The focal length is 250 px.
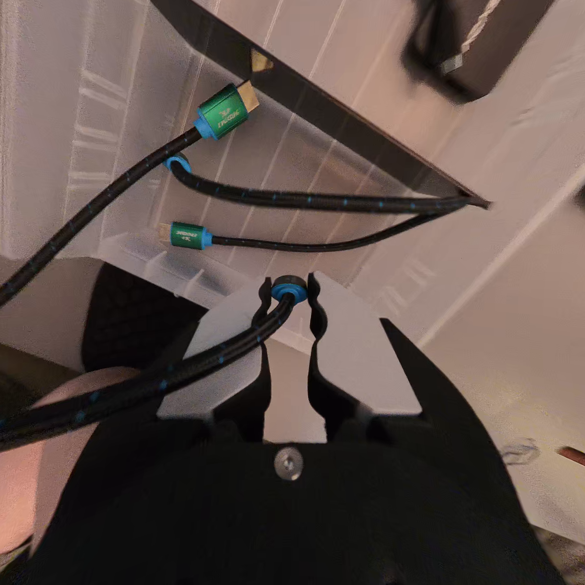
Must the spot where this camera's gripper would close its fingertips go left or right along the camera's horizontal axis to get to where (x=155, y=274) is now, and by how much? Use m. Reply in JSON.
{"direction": "left", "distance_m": 0.100}

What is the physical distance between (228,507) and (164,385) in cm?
3.5

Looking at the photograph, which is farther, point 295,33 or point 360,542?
point 295,33

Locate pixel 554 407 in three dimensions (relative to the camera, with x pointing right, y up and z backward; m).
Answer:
(0.342, -0.150, -0.320)

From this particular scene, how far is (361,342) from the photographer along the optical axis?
8.5 cm

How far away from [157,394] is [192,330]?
29mm

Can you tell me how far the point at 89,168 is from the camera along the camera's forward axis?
0.445ft

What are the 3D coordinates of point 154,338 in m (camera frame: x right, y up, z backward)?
(-0.138, -0.046, -0.245)

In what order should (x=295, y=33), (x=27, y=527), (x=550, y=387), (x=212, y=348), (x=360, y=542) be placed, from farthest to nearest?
(x=550, y=387) > (x=27, y=527) > (x=295, y=33) > (x=212, y=348) > (x=360, y=542)

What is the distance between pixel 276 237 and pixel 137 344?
17.9 centimetres

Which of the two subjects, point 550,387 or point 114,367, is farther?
point 550,387

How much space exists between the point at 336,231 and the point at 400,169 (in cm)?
6.8

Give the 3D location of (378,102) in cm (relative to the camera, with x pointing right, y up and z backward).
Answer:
(6.1, 13.3, -17.2)

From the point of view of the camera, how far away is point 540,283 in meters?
0.22

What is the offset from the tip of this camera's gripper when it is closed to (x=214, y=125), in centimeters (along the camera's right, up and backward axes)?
(-4.7, 9.6, -0.7)

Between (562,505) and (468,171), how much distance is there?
61.2 centimetres

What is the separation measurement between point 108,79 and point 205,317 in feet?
0.42

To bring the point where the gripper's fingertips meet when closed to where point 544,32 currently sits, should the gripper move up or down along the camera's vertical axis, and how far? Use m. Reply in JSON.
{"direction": "up", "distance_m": 0.141}

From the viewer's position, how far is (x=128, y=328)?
241mm

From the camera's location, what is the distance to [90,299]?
0.23m

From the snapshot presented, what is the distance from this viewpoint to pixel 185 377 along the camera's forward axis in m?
0.07

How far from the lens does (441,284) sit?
5.36 inches

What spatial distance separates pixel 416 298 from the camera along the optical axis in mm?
149

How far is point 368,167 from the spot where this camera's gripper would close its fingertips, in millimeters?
115

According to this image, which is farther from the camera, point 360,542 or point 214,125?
point 214,125

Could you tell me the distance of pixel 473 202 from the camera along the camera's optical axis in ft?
0.41

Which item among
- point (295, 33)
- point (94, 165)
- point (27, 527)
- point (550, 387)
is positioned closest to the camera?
point (94, 165)
